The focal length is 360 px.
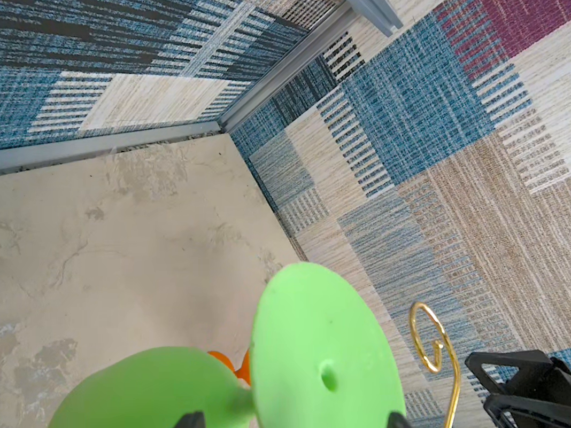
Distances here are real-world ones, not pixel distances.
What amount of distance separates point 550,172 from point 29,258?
74.3 cm

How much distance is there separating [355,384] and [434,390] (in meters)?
0.795

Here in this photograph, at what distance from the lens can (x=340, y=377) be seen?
120 millimetres

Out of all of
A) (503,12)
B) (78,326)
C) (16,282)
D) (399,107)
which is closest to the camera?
(16,282)

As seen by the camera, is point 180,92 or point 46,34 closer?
point 46,34

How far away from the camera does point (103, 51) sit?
40.1cm

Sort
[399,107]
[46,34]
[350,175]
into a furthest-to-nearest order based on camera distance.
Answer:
1. [350,175]
2. [399,107]
3. [46,34]

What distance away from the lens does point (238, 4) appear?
470mm

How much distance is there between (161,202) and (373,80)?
1.410 feet

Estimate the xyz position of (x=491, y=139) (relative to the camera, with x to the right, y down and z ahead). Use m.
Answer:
(0.352, -0.119, 0.612)

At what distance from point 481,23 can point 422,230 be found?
0.342m

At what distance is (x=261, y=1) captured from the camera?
49.6cm

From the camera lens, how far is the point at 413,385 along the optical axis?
0.804 meters

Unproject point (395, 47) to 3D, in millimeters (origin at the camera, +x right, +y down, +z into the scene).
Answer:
(195, -275, 643)

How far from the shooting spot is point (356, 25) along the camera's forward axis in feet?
2.170

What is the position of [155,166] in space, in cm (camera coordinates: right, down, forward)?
(-20.5, -6.9, 57.8)

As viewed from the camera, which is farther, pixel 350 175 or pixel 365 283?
pixel 365 283

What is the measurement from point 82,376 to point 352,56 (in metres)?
0.627

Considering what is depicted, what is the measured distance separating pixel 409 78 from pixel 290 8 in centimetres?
24.0

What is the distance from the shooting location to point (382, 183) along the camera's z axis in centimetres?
71.5

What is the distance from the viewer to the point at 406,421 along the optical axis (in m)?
0.086

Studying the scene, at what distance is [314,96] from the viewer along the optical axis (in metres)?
0.731

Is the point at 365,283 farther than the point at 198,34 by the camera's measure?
Yes
